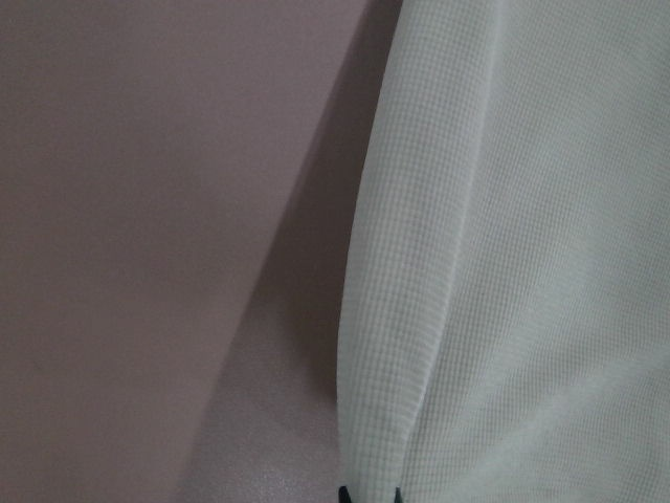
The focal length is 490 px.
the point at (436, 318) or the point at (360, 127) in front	point at (436, 318)
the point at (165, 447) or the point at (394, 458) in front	point at (394, 458)
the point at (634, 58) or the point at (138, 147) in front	point at (138, 147)
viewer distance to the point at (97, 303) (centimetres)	17.7
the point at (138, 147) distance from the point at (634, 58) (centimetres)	22.7
